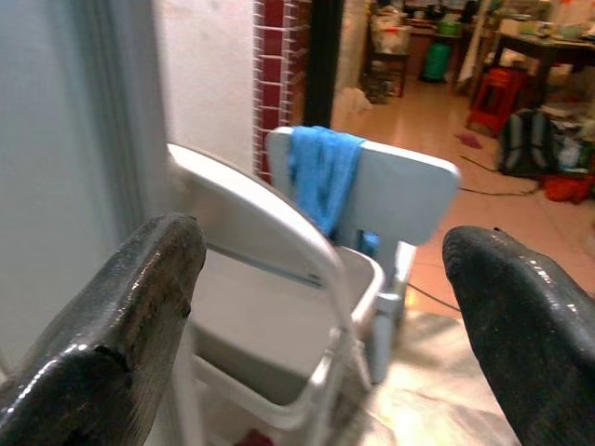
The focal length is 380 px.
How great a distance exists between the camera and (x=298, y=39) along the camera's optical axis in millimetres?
905

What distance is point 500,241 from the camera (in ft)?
0.264

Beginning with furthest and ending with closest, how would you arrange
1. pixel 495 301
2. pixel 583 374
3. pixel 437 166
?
pixel 437 166 > pixel 495 301 > pixel 583 374

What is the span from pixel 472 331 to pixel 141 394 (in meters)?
0.070

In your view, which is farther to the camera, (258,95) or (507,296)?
(258,95)

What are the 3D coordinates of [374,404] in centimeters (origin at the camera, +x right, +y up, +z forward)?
(17.9, -42.3, 87.0)

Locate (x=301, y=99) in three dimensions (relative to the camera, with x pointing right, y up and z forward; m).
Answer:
(0.009, 0.339, 1.017)

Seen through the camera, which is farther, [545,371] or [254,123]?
[254,123]

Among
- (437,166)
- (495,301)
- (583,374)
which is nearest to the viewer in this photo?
(583,374)

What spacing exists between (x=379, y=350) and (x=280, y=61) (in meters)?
0.712

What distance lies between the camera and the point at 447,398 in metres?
0.877

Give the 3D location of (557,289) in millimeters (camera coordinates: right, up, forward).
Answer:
(45, -11, 64)

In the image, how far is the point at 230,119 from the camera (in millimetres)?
933

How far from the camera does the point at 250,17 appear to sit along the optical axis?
0.801m

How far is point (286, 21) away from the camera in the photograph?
0.822 metres

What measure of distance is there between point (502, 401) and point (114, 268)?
0.257 feet

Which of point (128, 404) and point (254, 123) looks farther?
point (254, 123)

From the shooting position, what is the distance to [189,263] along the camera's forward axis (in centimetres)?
8.8

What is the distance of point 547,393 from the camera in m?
0.063

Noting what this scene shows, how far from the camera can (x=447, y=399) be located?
0.876m

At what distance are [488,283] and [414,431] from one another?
0.910m

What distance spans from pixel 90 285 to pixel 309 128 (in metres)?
0.700

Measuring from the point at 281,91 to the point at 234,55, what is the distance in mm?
137
